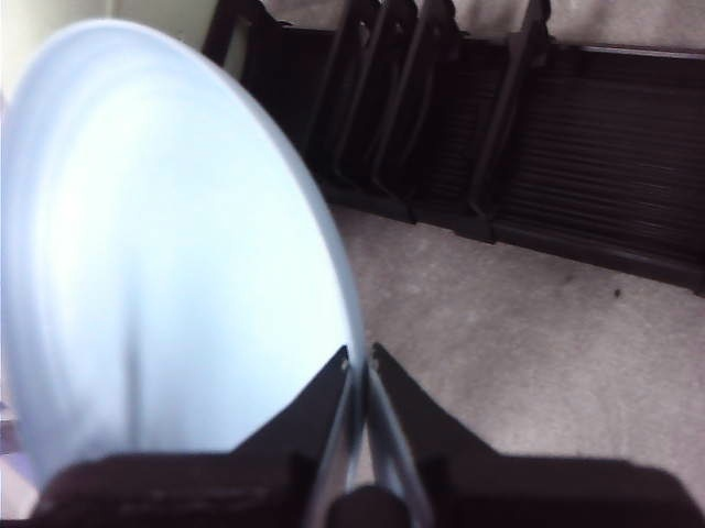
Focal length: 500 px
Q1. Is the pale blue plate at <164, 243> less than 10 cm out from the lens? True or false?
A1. false

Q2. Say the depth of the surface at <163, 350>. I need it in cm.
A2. Estimated at 20.3 cm.

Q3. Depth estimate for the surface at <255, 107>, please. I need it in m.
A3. Maybe 0.130 m.

